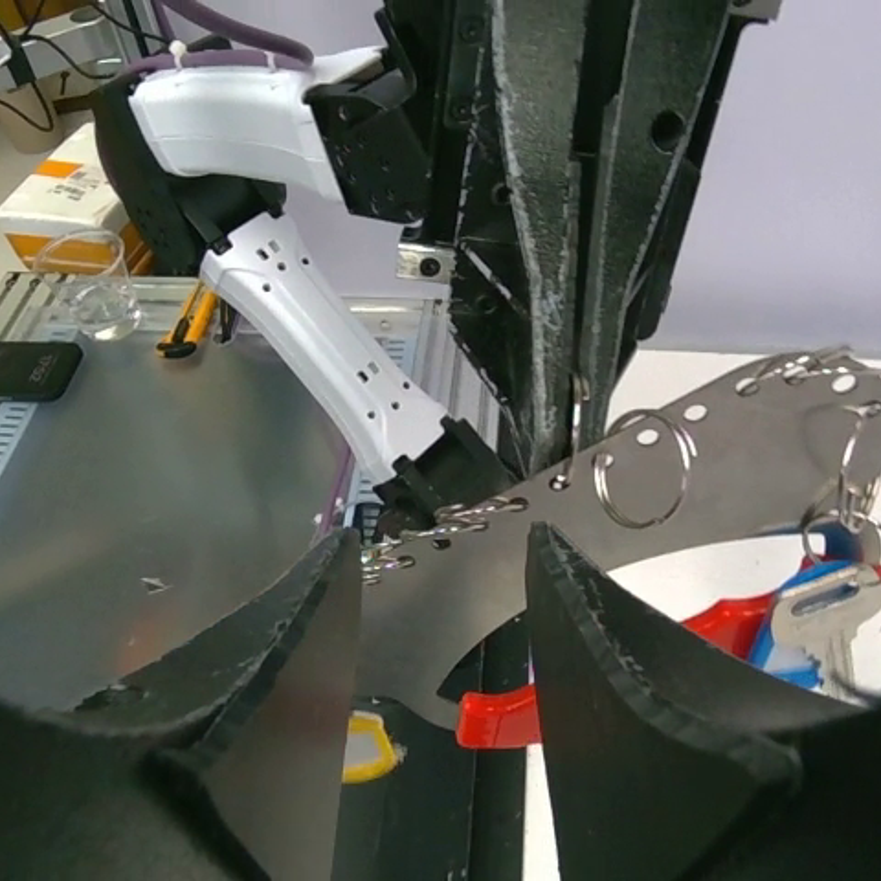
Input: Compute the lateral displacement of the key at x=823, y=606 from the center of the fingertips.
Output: About 3.1 inches to the right, I think.
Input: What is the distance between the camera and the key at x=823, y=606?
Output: It's about 6.4 inches away.
